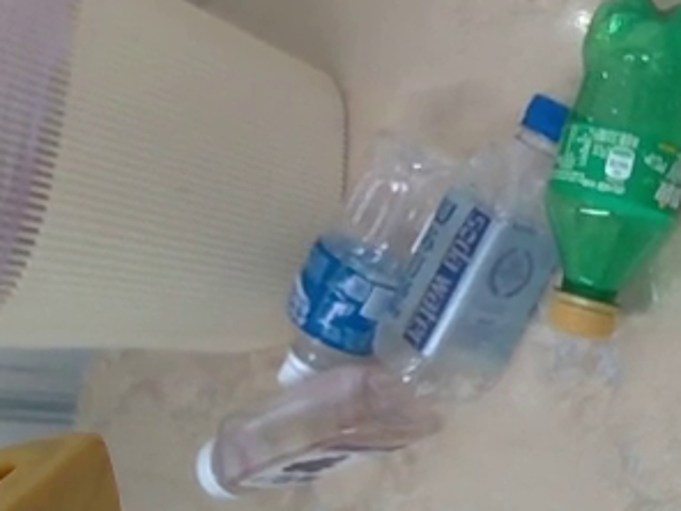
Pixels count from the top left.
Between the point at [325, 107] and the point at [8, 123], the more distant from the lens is the point at [325, 107].
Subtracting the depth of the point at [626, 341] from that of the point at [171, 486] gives 27.2 centimetres.
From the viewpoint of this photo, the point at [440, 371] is 45.6 centimetres away.
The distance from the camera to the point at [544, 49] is 50.1 centimetres.
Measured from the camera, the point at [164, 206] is 50.8 centimetres away.
